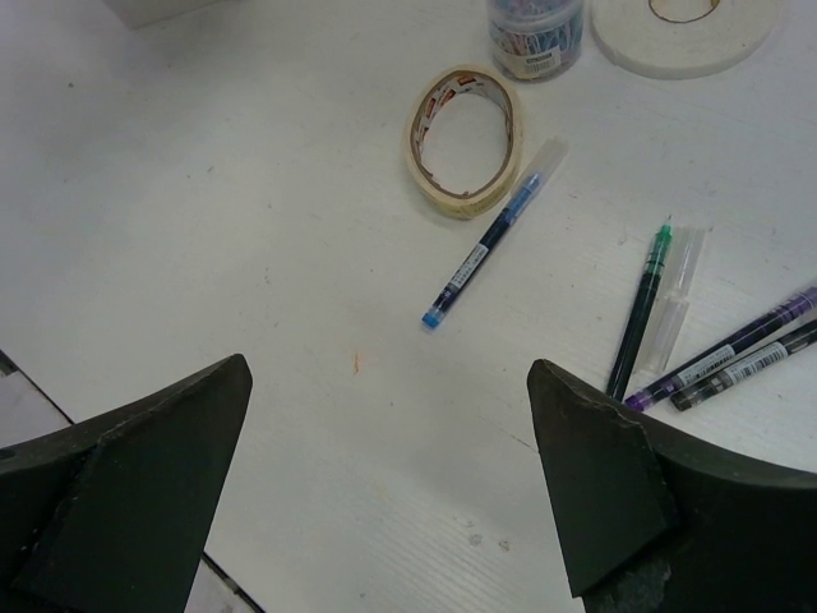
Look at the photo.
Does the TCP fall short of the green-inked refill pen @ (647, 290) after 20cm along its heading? No.
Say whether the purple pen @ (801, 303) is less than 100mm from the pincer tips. No.
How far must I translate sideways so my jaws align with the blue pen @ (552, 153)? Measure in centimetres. right by 9.5
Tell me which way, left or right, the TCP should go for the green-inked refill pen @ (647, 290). right
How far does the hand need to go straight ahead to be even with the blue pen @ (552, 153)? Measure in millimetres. 194
